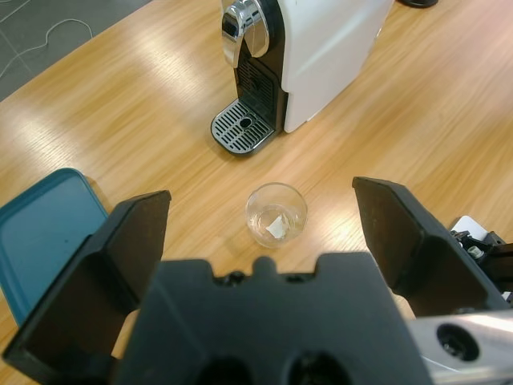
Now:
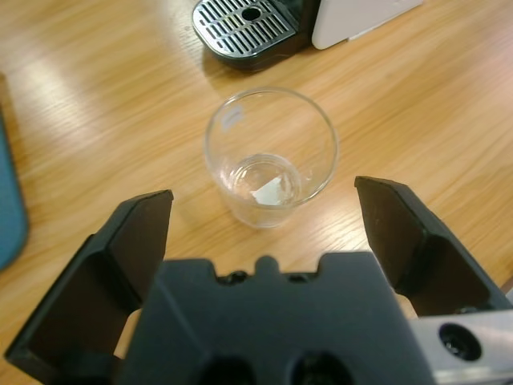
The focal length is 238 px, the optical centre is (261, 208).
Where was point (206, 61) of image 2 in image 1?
[223, 152]
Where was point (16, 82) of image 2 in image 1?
[108, 184]
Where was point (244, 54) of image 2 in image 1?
[247, 150]
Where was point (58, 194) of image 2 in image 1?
hidden
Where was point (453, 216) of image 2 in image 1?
hidden
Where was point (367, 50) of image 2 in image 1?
[320, 125]
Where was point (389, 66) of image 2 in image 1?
[335, 132]
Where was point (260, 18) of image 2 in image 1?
[252, 125]
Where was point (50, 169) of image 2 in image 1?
hidden
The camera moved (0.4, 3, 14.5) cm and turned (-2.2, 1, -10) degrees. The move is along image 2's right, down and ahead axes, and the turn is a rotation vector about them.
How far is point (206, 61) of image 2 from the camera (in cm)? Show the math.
In image 1: (223, 152)
Lens distortion: small
Without the rotation = (223, 152) rotated by (2.2, -1, 10) degrees = (230, 136)
Parallax in y = 136 - 61 = 75 px
Pixels from centre = 136 - 208 = -72 px
Depth = (focal length * move down - pixels from centre * move ahead) / parallax = (238 * 3 - (-72) * 14.5) / 75 = (714 - (-1044)) / 75 = 1758 / 75 = 23.4 cm
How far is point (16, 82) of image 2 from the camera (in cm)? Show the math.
In image 1: (108, 184)
Lens distortion: too large to triangulate
Depth ≈ 22.2 cm
